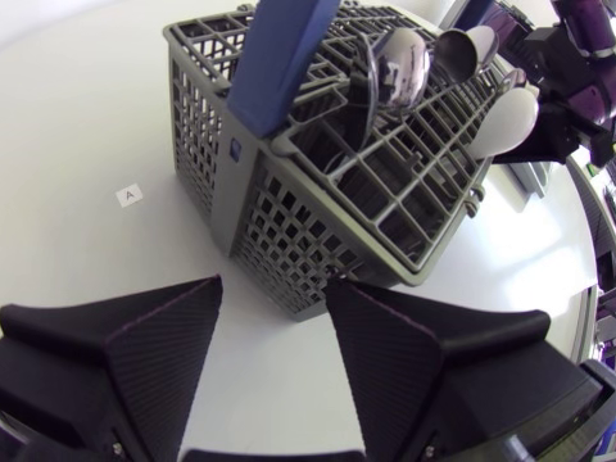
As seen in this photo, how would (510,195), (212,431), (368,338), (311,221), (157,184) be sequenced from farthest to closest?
(510,195) → (157,184) → (212,431) → (311,221) → (368,338)

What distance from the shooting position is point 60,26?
220 mm

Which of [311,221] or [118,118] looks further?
[118,118]

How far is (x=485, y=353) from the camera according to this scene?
43 mm

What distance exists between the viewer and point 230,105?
0.283ft

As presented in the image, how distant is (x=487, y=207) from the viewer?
31.5 cm

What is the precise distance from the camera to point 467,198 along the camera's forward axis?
0.110m

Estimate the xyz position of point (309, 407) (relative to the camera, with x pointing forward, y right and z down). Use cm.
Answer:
(16.4, 0.4, 11.4)

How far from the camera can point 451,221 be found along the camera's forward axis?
104 millimetres

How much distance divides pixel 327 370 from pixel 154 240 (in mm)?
144

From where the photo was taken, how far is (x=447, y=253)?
0.843ft

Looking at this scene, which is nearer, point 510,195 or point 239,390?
point 239,390

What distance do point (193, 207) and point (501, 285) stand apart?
0.317 meters

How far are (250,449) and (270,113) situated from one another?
7.14 inches

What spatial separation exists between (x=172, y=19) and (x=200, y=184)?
30.2cm

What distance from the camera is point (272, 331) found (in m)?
0.177

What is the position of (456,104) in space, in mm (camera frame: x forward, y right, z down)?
(136, 85, -68)

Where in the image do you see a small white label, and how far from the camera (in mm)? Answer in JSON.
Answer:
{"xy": [130, 196], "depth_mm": 178}
